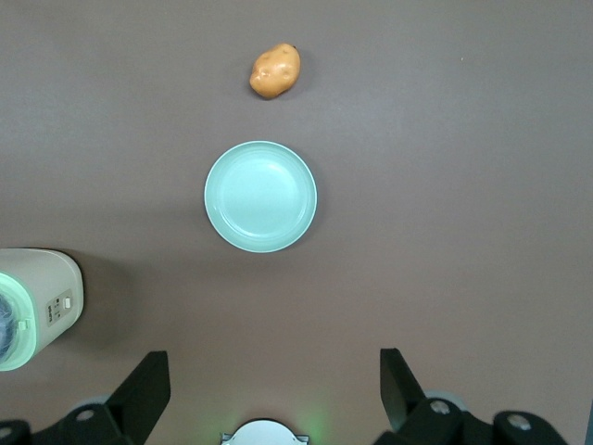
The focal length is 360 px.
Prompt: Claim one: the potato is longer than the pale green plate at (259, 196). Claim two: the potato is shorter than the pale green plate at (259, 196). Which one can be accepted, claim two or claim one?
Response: claim two

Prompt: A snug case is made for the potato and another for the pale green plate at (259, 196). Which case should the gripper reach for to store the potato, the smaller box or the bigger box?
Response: the smaller box

